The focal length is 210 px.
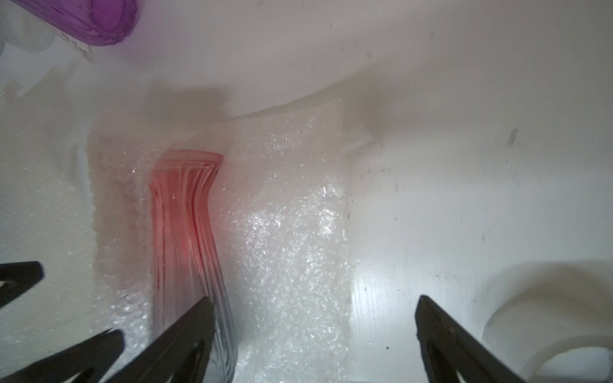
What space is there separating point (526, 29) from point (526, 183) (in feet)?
0.367

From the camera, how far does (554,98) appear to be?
164mm

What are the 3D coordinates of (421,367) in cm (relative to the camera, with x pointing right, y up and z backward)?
(10.2, -15.0, -19.4)

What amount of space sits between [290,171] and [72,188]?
324mm

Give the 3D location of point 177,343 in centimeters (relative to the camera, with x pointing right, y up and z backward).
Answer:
(-4.4, -4.9, -7.2)

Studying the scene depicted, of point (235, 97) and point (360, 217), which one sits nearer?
point (360, 217)

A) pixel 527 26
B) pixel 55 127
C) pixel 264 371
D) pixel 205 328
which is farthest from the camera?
pixel 55 127

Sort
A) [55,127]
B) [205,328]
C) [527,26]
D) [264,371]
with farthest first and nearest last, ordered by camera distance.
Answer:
[55,127]
[264,371]
[527,26]
[205,328]

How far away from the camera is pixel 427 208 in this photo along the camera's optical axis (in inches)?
7.40

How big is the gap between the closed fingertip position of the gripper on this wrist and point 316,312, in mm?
139

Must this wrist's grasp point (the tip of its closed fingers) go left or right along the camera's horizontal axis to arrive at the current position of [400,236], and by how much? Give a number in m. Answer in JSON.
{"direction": "right", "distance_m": 0.083}

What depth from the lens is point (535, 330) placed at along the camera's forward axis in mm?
140

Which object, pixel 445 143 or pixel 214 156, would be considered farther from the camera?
pixel 214 156

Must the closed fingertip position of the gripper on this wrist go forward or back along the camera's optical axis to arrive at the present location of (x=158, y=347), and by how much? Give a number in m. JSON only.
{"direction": "back", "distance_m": 0.027}

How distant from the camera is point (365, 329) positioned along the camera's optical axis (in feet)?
0.675

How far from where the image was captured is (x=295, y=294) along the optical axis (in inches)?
8.74

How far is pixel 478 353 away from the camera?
0.215 ft

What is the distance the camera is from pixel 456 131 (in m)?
0.181

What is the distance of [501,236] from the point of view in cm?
17.4

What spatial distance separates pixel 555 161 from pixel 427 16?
14.8 centimetres

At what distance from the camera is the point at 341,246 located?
0.684 ft

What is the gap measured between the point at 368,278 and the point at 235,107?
21.3 centimetres

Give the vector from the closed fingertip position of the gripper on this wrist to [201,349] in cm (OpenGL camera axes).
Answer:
(-4.5, -1.1, 0.7)

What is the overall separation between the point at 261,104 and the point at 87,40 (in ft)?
0.768

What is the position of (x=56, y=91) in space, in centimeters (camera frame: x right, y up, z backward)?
(-36.1, 13.0, -30.7)

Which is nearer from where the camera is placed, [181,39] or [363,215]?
[363,215]

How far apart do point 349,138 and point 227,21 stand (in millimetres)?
181
